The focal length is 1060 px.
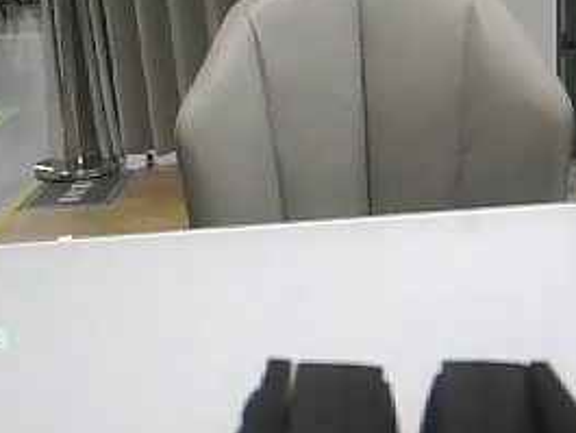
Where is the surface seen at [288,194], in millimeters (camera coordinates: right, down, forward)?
(0, -27, 1346)

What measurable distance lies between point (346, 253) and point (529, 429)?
2.315 feet

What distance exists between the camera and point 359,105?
53.85 inches

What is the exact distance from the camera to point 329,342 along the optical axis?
665 millimetres

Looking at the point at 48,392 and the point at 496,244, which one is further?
the point at 496,244

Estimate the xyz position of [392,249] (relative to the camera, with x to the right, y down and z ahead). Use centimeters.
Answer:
(8.0, 2.5, 81.6)

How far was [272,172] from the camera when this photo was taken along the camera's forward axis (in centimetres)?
132.8

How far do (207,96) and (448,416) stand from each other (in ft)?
3.86

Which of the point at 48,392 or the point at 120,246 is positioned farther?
the point at 120,246

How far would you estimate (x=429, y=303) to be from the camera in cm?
71.1

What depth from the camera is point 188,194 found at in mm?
1275

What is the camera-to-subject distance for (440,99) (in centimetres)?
133.2

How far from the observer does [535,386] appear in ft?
0.38

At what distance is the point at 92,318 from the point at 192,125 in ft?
1.82

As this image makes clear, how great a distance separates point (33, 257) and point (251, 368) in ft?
0.92

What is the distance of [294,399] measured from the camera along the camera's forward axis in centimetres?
11.4

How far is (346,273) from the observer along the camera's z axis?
2.556 feet

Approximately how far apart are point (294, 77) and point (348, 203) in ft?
0.58

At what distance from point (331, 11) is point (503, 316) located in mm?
756

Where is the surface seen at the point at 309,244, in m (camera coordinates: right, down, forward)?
(0.017, 0.022, 0.841)
